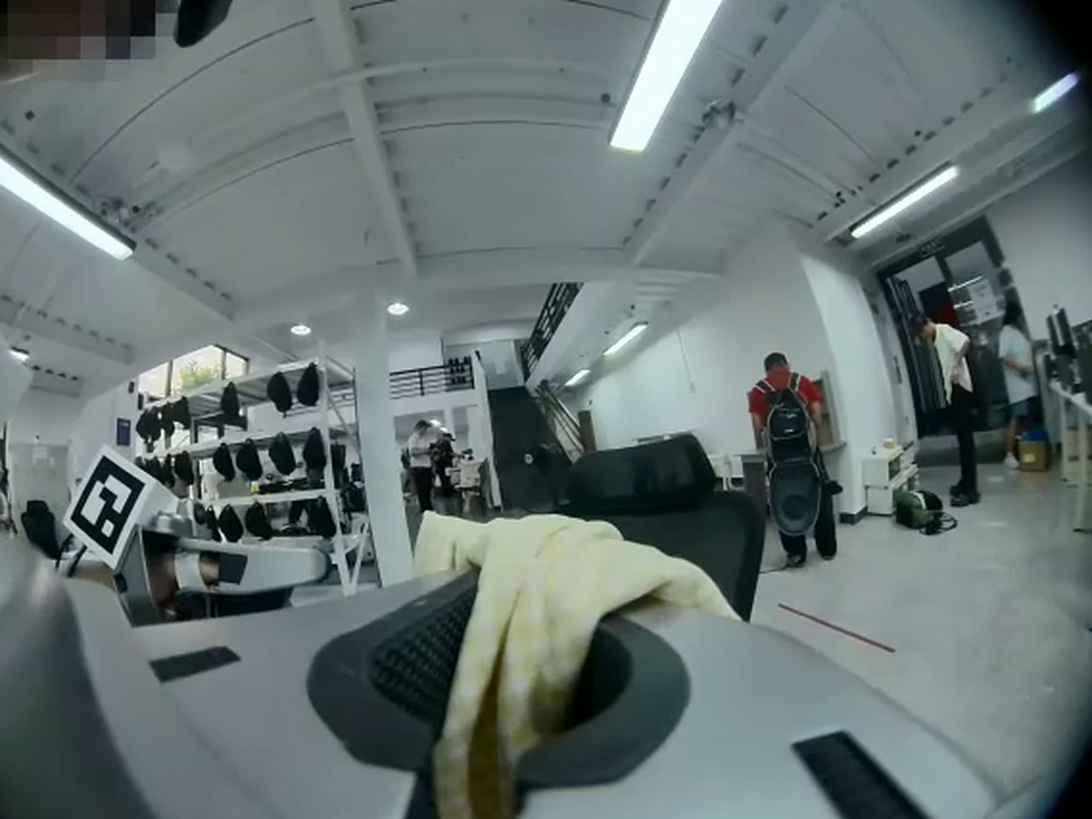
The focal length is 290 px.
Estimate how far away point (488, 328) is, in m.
7.488
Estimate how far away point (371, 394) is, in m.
2.172
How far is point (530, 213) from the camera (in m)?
1.981
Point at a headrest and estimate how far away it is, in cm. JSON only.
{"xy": [663, 474], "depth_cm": 61.8}
